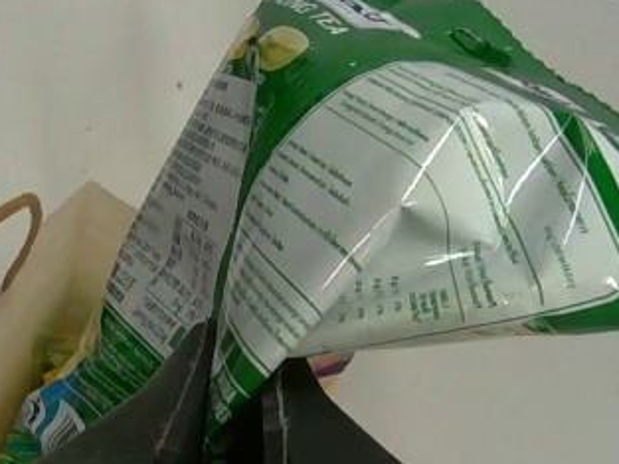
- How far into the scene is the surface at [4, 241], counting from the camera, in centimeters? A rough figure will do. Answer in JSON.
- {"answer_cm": 49}
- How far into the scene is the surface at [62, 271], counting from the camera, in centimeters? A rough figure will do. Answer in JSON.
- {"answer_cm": 32}
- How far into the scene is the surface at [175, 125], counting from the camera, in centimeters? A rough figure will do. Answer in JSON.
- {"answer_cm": 57}
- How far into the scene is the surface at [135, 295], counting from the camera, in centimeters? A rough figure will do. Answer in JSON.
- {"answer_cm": 17}
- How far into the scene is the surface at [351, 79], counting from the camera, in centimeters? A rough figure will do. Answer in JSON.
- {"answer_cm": 13}
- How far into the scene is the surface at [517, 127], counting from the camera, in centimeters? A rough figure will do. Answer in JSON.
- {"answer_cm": 11}
